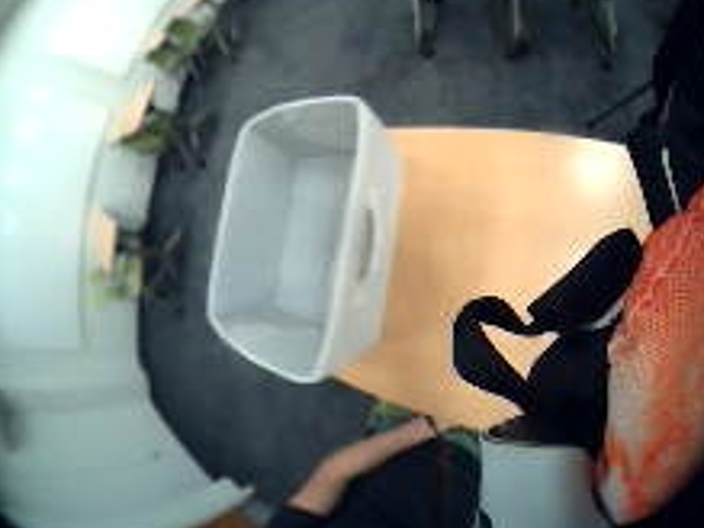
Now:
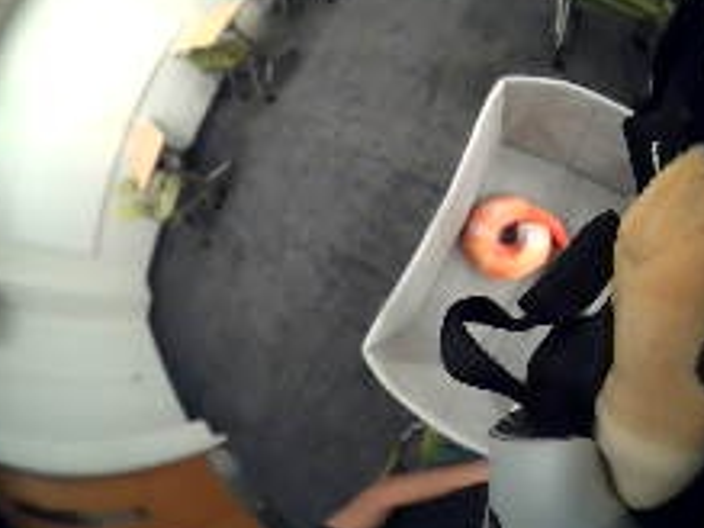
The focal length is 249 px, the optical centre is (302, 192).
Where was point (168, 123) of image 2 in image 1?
[119, 209]
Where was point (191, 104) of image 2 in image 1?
[136, 186]
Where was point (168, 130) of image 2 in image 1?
[120, 215]
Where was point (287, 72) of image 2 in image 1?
[210, 136]
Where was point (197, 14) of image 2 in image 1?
[122, 100]
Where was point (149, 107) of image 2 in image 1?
[98, 198]
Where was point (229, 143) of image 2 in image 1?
[177, 213]
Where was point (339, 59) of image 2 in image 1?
[250, 111]
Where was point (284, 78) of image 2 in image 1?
[208, 142]
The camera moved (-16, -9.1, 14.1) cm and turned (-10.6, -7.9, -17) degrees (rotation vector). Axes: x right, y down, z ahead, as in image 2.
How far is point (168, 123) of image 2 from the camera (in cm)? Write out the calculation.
Match in image 1: (119, 209)
Lens distortion: too large to triangulate
Depth by eye: about 213.0 cm
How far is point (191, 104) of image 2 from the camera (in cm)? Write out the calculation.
Match in image 1: (136, 186)
Lens distortion: too large to triangulate
Depth by eye: about 221.0 cm
